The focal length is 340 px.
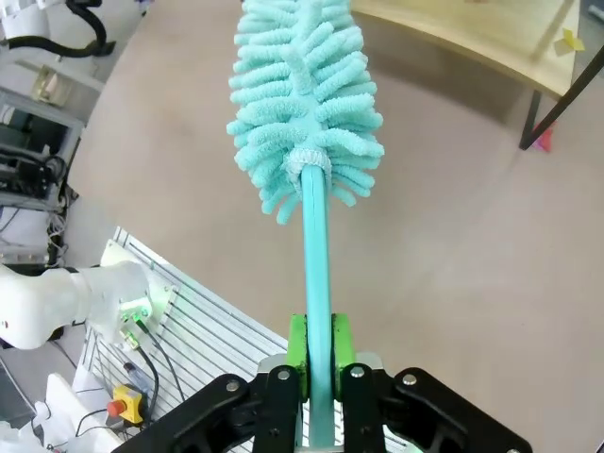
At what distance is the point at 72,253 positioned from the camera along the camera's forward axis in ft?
6.050

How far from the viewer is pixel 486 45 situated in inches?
10.52

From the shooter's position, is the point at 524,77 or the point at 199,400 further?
the point at 524,77

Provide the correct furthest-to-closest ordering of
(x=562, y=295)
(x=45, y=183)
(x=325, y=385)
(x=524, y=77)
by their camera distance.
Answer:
(x=45, y=183), (x=562, y=295), (x=524, y=77), (x=325, y=385)

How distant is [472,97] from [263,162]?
16.14 inches

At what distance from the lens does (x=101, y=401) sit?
0.756 meters

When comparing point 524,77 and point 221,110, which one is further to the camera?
point 221,110

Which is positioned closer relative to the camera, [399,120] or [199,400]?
[199,400]

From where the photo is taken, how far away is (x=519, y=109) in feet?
1.292

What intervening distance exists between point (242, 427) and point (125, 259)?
76.0 centimetres

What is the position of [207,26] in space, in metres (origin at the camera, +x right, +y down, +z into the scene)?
(-0.180, -0.398, 0.553)

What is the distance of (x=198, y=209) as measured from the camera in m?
0.534

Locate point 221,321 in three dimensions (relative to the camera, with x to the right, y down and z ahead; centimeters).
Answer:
(-16.3, 17.9, 67.0)

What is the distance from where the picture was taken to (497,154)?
0.404 m

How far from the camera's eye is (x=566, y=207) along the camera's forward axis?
37.0 centimetres

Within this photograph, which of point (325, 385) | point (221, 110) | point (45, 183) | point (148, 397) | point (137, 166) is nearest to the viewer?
point (325, 385)

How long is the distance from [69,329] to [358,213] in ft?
7.352

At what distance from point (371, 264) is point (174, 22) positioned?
616 millimetres

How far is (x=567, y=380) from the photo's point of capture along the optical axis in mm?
353

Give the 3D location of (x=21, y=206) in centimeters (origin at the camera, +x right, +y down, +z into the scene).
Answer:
(-169.7, -16.9, 156.4)

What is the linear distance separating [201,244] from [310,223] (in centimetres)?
43.3

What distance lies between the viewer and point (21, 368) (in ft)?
6.912

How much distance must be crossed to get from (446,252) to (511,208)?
0.111 meters
